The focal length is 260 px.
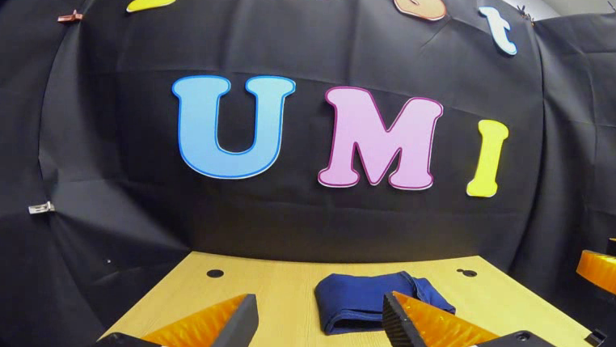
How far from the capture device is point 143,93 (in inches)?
25.50

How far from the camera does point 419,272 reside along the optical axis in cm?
77.8

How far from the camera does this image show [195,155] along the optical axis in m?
0.70

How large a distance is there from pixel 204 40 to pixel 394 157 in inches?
27.61

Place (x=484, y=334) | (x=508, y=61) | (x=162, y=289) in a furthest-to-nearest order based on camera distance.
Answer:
1. (x=508, y=61)
2. (x=162, y=289)
3. (x=484, y=334)

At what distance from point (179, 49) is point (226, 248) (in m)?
0.75

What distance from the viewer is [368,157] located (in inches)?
28.85

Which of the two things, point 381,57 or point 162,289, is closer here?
point 162,289

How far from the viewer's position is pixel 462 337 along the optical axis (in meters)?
0.08

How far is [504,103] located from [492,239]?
0.61 metres

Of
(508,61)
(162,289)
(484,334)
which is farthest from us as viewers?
(508,61)

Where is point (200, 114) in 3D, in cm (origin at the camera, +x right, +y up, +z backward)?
(-30.9, 19.2, -67.8)

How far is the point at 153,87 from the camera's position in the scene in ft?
2.12

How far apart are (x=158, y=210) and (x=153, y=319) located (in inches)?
16.94

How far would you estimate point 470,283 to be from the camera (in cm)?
67.7

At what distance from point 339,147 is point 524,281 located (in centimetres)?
104.1

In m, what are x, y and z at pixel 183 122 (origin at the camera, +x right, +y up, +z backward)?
(-0.364, 0.169, -0.678)

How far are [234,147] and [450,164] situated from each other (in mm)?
672

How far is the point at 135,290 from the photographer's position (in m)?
0.67

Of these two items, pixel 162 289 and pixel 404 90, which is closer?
pixel 162 289

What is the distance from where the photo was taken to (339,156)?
2.395 ft

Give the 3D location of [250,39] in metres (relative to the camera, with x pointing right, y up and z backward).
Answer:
(-0.174, 0.447, -0.653)

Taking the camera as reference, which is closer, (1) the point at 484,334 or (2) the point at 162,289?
(1) the point at 484,334
